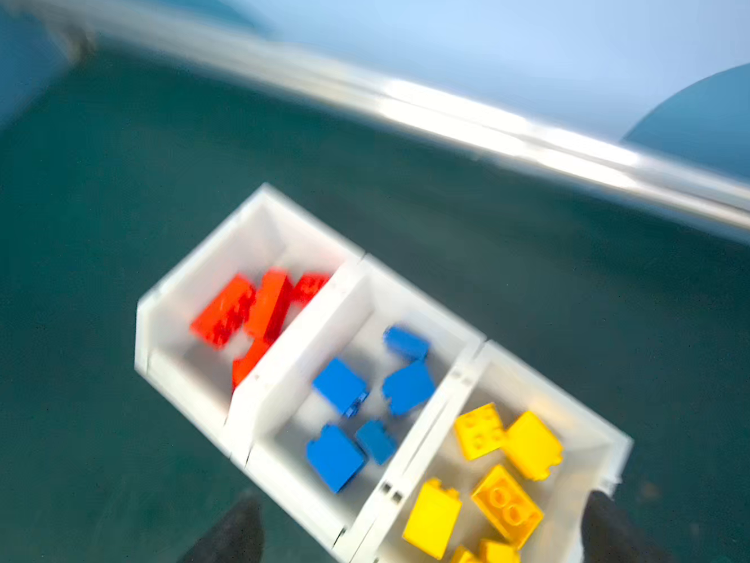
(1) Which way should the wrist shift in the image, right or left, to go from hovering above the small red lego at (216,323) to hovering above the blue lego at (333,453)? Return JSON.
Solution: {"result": "right"}
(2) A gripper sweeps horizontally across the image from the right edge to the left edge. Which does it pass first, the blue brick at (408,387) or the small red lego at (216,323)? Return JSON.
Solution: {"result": "the blue brick"}
